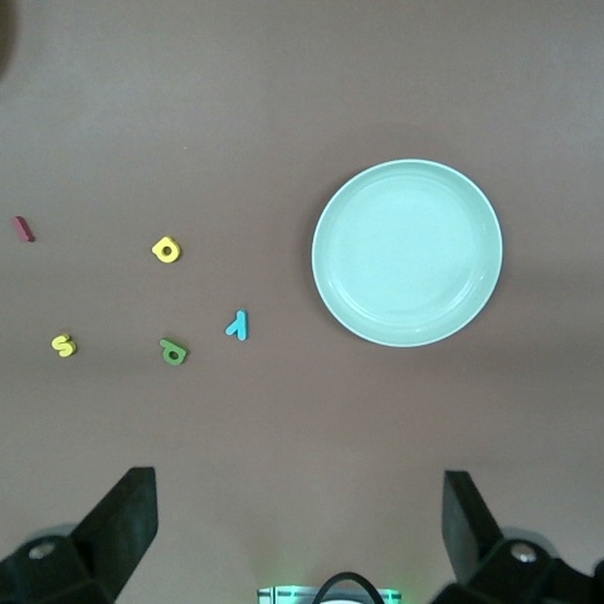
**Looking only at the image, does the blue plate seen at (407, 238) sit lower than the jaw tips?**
no

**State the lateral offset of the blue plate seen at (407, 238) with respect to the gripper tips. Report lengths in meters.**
0.090 meters right

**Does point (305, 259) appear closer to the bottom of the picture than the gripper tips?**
no

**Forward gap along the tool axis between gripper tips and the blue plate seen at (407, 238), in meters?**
0.373 meters

